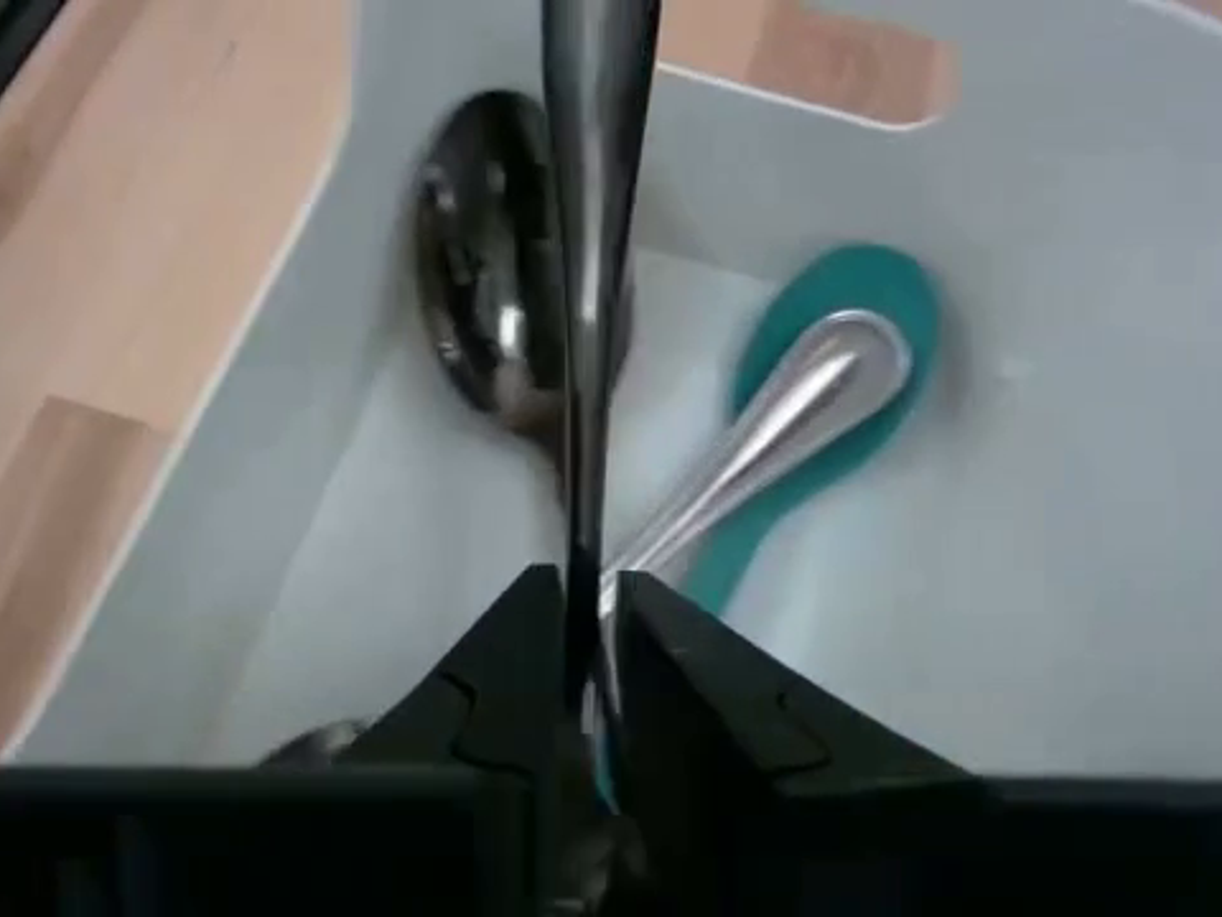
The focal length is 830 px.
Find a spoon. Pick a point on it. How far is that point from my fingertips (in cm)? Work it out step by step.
Where the fingertips would meet: at (595, 601), depth ~ 10.9 cm
Spoon: at (474, 255), depth ~ 16.3 cm
Forward = object depth - fingertip depth = 16.3 - 10.9 = 5.4 cm
Right of the fingertips ~ -1.8 cm
Down from the fingertips ~ -5.9 cm
Straight-line distance = sqrt(forward**2 + right**2 + down**2) = sqrt(5.4**2 + (-1.8)**2 + (-5.9)**2) = 8.2 cm
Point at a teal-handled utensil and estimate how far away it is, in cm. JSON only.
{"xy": [879, 278], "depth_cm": 17.0}
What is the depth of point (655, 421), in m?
0.18
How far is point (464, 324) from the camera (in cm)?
16.4
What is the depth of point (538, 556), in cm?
17.0
